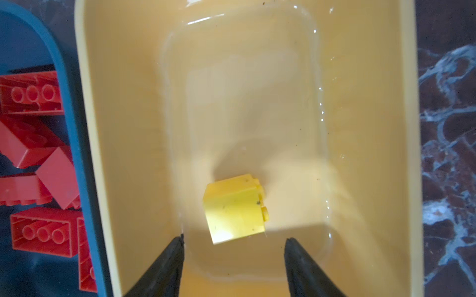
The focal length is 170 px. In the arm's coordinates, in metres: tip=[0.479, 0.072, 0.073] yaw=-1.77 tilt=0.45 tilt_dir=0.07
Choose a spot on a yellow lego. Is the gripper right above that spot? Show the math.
Yellow lego: at (237, 214)
Going straight down, the gripper lands at: (237, 225)
Error right in the image ≈ 0.000 m
Error up in the image ≈ 0.007 m
Image right, in the arm's axes = (cos(yaw), sin(yaw)) = (cos(-1.77), sin(-1.77)) = (-0.198, -0.980)
Image up, in the arm's axes = (-sin(yaw), cos(yaw)) = (0.980, -0.198)
Move = error right · image right + error up · image up = 0.000 · (-0.198, -0.980) + 0.007 · (0.980, -0.198) = (0.007, -0.001) m
New position = tip + move = (0.479, 0.072) + (0.007, -0.001) = (0.486, 0.071) m
Length of the move = √(0.007² + (-0.001)²) = 0.007 m
Lined up (within 0.02 m)? 0.007 < 0.02, so yes
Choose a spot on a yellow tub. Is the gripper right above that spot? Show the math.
Yellow tub: at (273, 90)
Going straight down, the gripper lands at: (237, 225)
Error right in the image ≈ 0.026 m
Error up in the image ≈ 0.096 m
Image right, in the arm's axes = (cos(yaw), sin(yaw)) = (cos(-1.77), sin(-1.77)) = (-0.198, -0.980)
Image up, in the arm's axes = (-sin(yaw), cos(yaw)) = (0.980, -0.198)
Move = error right · image right + error up · image up = 0.026 · (-0.198, -0.980) + 0.096 · (0.980, -0.198) = (0.089, -0.044) m
New position = tip + move = (0.479, 0.072) + (0.089, -0.044) = (0.568, 0.028) m
Length of the move = √(0.089² + (-0.044)²) = 0.099 m
Lined up (within 0.02 m)? 0.099 ≥ 0.02, so no
